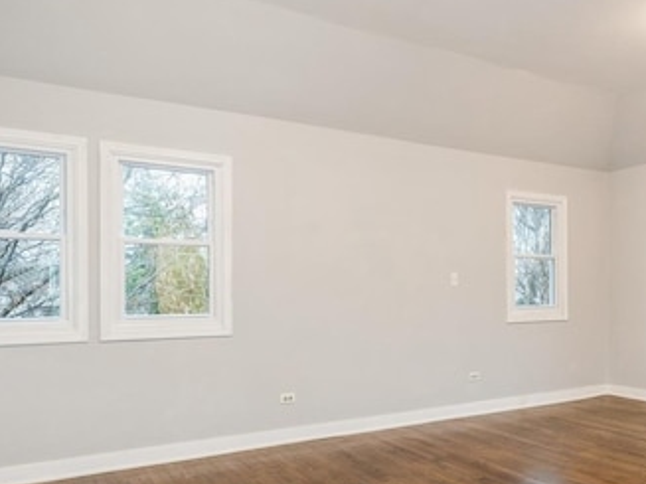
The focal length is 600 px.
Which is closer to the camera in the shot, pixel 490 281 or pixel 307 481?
pixel 307 481

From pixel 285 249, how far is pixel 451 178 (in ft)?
6.10

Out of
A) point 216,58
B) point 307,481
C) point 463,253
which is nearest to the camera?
point 307,481

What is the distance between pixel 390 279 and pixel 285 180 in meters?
1.27

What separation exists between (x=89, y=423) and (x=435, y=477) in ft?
7.80

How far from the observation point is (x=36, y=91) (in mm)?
4372

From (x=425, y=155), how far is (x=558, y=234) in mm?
1920

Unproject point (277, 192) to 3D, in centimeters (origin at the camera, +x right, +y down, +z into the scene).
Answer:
(-33, -38, 502)

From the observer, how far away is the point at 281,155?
16.6 feet

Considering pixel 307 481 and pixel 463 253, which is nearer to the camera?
pixel 307 481

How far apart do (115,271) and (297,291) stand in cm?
135

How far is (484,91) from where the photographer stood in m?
5.31

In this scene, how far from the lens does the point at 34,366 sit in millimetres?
4197

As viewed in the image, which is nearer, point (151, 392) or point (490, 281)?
point (151, 392)

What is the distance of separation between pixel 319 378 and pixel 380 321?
76 cm

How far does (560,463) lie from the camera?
392 centimetres

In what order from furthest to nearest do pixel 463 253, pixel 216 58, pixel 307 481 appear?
pixel 463 253, pixel 216 58, pixel 307 481

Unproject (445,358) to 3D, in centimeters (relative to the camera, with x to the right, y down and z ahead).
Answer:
(119, 112, 555)

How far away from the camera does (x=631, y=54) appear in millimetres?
4734

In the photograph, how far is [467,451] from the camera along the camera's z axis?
434 centimetres

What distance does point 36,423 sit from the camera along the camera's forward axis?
4152mm

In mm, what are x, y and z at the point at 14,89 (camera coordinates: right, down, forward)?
(-1914, -943, 4320)

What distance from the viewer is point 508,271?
5.95 metres
